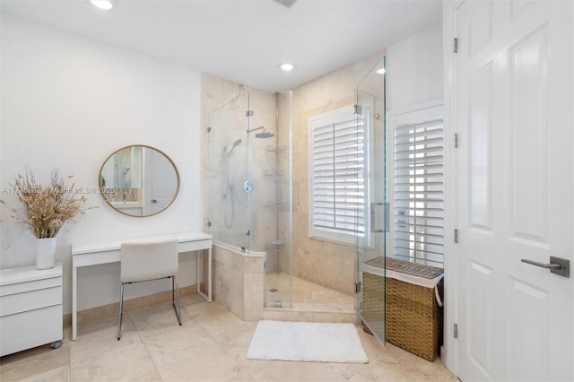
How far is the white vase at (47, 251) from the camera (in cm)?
225.8
